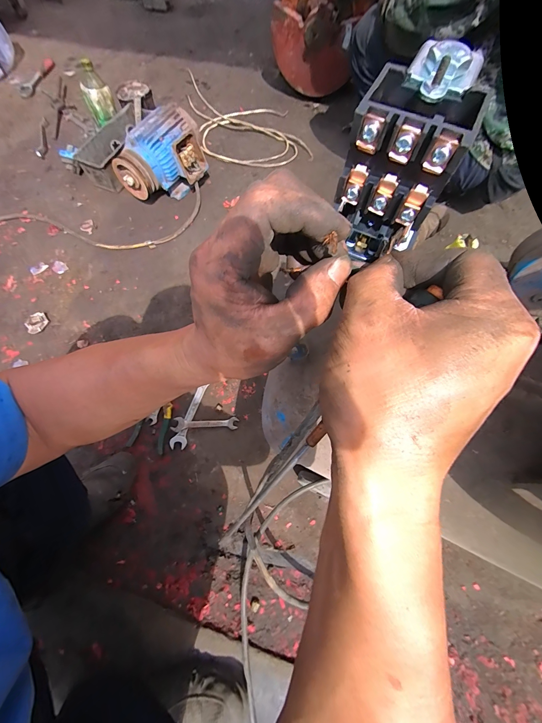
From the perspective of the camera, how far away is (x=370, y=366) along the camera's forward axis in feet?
0.352

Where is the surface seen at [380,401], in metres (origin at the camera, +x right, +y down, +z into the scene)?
(0.040, 0.015, 0.102)

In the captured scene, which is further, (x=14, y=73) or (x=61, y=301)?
(x=14, y=73)

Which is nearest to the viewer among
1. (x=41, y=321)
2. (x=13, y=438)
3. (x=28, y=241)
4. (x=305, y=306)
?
(x=305, y=306)

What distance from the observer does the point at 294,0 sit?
983mm

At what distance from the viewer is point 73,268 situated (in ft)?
2.727

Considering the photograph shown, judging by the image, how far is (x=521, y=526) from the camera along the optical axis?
283mm

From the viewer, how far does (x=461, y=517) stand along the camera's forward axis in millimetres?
304

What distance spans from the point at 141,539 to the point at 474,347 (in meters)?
0.682

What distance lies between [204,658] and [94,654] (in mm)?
191

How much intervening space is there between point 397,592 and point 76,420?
268 mm

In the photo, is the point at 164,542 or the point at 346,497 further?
the point at 164,542

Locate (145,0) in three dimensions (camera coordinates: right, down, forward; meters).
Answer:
(-0.627, -1.800, 1.385)

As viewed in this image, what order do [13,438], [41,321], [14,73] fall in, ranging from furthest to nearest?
[14,73] → [41,321] → [13,438]

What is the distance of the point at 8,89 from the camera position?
1141 millimetres

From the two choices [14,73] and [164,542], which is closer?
[164,542]

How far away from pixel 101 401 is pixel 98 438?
74 millimetres

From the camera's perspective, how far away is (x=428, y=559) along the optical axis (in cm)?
10.5

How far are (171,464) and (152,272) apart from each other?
0.545 meters

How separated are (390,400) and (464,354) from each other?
0.030 m

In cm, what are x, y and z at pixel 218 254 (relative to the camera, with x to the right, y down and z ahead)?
(-2.5, -5.0, 13.0)

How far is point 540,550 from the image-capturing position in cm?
28.9

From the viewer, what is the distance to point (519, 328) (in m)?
0.099
